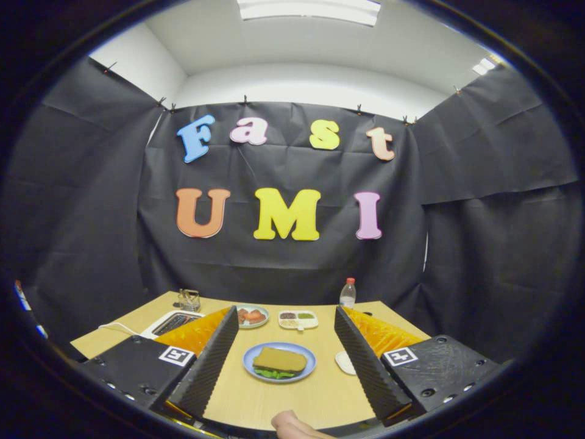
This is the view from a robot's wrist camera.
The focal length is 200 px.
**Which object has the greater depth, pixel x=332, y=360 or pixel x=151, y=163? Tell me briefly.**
The farther one is pixel x=151, y=163.

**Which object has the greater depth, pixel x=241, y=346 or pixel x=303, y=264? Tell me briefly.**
The farther one is pixel x=303, y=264.

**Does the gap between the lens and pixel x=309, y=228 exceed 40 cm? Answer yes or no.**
Yes.

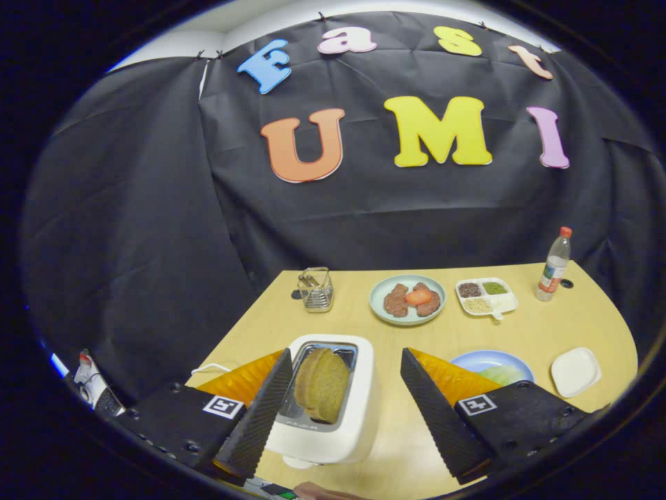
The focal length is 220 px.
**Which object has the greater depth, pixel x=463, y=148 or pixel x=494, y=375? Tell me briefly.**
The farther one is pixel x=463, y=148.

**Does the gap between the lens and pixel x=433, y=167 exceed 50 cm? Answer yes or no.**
Yes.

